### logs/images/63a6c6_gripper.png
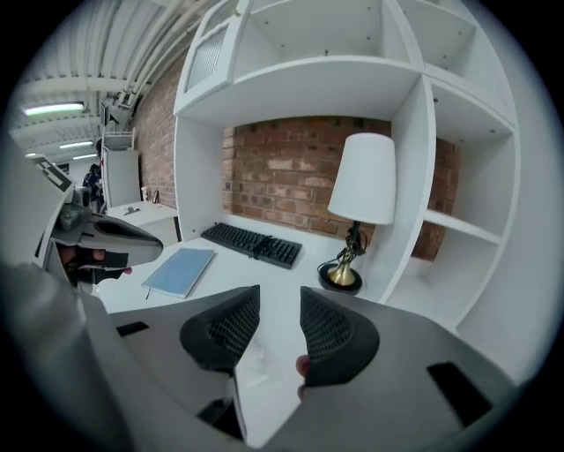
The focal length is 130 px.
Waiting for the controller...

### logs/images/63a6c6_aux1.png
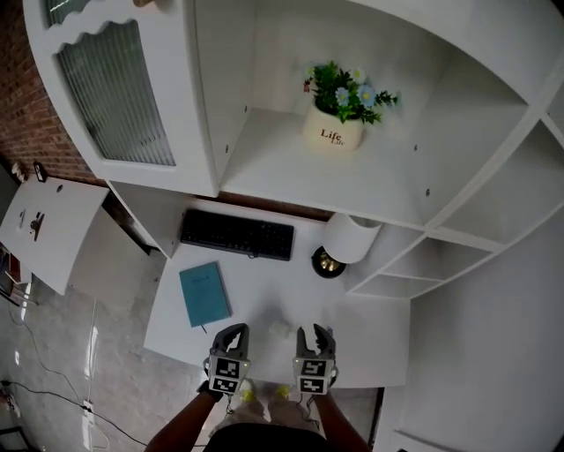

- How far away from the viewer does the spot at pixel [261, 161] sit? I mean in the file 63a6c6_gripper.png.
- 574 mm.
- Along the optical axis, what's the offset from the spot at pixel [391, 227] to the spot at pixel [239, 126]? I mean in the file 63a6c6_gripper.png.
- 317 mm.
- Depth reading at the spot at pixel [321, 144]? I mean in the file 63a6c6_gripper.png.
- 451 mm.
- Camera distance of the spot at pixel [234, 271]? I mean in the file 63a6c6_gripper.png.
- 377 mm.
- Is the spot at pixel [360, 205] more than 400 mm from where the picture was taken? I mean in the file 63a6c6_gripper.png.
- Nope.
